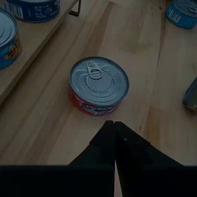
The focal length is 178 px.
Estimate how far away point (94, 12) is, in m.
0.386
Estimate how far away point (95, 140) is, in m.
0.078
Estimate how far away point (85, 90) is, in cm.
23.7
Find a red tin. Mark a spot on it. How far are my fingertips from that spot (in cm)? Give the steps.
Where the fingertips would meet: pixel (117, 131), depth ~ 11.0 cm
Red tin: pixel (98, 85), depth ~ 24.7 cm
Forward = object depth - fingertip depth = 24.7 - 11.0 = 13.7 cm
Right of the fingertips ~ -1.3 cm
Down from the fingertips ~ -4.0 cm
Total distance = sqrt(forward**2 + right**2 + down**2) = sqrt(13.7**2 + (-1.3)**2 + (-4.0)**2) = 14.3 cm
